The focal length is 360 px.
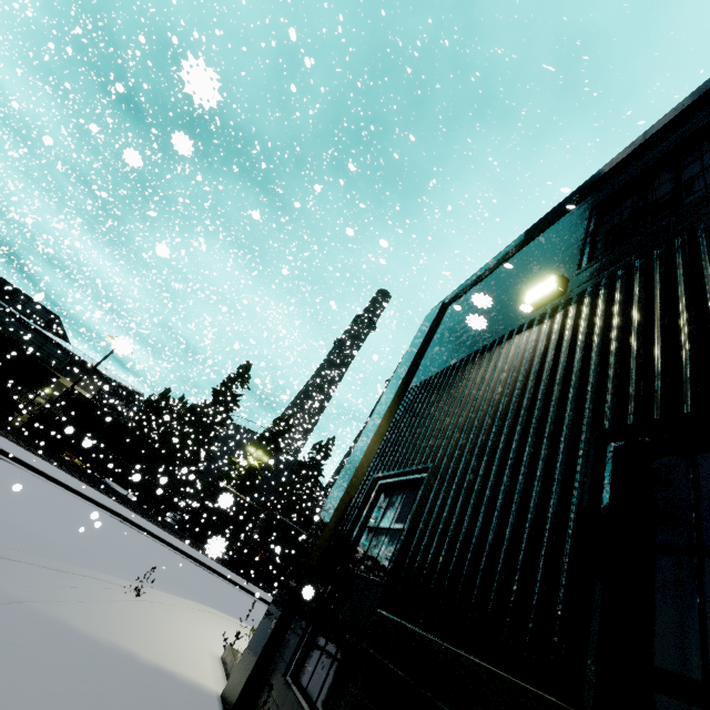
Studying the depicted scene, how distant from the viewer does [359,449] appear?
20.8 feet

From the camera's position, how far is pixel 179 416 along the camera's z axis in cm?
4375

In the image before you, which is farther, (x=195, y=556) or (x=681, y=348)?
(x=195, y=556)

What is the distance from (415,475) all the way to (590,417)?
2374 mm

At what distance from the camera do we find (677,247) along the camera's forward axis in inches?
119

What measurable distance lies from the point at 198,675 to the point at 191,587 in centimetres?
943

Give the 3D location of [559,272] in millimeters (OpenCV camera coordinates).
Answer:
(2649, -1069, 4594)

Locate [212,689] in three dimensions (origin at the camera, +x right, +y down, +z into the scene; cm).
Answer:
(-189, 444, 471)

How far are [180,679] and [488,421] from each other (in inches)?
195

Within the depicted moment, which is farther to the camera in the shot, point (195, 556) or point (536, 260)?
point (195, 556)

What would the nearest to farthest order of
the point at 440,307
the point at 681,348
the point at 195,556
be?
the point at 681,348, the point at 440,307, the point at 195,556

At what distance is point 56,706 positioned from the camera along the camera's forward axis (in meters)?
2.71

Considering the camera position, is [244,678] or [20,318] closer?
[244,678]

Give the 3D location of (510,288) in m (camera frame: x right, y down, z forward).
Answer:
(2.49, -1.05, 5.66)

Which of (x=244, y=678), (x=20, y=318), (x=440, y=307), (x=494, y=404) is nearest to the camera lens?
(x=494, y=404)

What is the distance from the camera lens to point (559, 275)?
425 cm

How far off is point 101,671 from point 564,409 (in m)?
5.04

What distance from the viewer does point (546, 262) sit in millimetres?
5148

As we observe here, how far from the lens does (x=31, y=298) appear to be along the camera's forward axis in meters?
37.8

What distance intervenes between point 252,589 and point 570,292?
25670 mm

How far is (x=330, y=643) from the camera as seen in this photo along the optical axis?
3.93m

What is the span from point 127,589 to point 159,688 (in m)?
3.49

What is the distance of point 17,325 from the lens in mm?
33938
